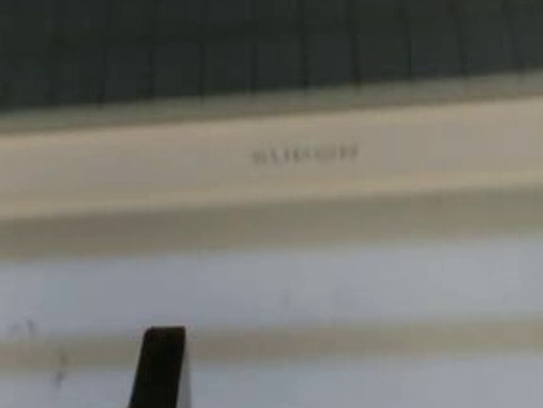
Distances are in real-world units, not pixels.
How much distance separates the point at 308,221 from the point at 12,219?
0.462 feet

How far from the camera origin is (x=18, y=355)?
0.503 m

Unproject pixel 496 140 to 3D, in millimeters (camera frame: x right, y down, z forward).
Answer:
(90, -25, 465)

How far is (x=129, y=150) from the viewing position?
18.46 inches

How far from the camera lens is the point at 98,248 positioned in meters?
0.530

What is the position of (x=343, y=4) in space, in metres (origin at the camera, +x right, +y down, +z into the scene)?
(0.027, -0.076, 0.441)

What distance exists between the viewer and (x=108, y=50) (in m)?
0.450

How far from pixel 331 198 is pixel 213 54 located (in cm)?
8.6

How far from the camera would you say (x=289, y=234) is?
1.711 feet

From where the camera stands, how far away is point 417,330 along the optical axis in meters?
0.487

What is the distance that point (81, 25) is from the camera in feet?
1.457

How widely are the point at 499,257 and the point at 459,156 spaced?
2.20 inches

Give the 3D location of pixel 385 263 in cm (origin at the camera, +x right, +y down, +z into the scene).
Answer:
(5.0, 2.6, 50.7)

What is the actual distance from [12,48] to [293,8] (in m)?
0.111

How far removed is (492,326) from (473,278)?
24 millimetres

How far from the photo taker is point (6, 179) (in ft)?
1.589

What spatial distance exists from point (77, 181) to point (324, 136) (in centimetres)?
10.7

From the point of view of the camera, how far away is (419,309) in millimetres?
492
